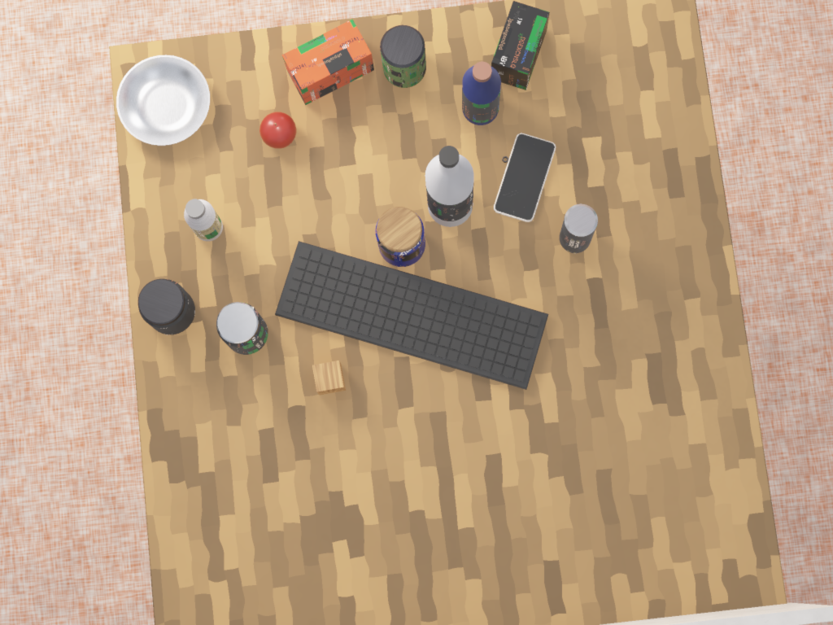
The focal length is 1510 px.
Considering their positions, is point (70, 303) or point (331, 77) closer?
point (331, 77)

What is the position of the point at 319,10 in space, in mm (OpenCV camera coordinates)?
(-211, -657, 3287)

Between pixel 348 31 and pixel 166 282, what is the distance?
51.6cm

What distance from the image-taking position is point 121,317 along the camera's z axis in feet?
10.434

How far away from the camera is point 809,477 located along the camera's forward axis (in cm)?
308.2

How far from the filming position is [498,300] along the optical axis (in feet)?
8.187

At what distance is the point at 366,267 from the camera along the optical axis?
2511 mm

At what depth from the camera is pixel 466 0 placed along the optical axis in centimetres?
328.1

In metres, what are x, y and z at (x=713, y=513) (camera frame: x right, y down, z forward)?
(0.479, 0.324, 2.439)

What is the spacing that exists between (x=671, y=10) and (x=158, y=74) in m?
0.885

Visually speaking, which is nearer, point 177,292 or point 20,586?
point 177,292

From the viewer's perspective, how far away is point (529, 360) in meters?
2.477

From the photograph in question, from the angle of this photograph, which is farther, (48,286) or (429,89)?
(48,286)

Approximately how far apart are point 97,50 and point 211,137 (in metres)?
0.837

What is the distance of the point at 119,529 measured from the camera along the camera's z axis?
3103mm

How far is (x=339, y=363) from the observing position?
2.454 meters

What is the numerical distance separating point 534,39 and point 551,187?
247mm
